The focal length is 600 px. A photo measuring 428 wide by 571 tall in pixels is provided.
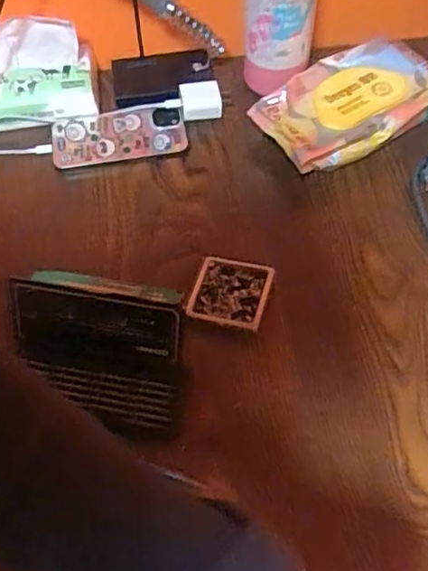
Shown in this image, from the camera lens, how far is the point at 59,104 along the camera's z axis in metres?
0.614

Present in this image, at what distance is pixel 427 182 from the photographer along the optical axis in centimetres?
57.8

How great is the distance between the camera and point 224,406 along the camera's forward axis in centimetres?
48.6

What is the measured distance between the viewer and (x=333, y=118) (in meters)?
0.583

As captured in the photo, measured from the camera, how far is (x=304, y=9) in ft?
1.755

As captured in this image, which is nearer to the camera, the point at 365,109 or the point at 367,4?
the point at 365,109

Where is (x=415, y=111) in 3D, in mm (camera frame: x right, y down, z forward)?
(192, -165, 576)

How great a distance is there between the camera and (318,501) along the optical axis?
448 millimetres

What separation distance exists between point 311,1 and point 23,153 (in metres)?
0.318

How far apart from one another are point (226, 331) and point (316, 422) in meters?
0.105

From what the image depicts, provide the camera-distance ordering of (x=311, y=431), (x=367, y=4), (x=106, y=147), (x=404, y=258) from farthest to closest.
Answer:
(x=367, y=4), (x=106, y=147), (x=404, y=258), (x=311, y=431)

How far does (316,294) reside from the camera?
1.727ft

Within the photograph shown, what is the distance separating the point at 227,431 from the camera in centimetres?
47.7

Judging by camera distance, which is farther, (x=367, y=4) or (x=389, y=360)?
(x=367, y=4)

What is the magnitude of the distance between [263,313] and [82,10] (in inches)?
13.27

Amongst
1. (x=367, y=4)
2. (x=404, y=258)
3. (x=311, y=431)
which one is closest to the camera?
(x=311, y=431)

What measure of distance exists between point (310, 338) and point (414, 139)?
242 millimetres

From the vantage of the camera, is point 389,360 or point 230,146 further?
point 230,146

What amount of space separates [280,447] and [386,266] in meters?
0.192

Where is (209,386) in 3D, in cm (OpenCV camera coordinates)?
(-0.3, 8.2, 49.3)

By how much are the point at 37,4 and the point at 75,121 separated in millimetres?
113

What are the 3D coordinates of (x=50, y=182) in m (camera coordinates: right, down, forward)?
(-0.168, -0.106, 0.613)

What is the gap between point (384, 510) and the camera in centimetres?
44.5
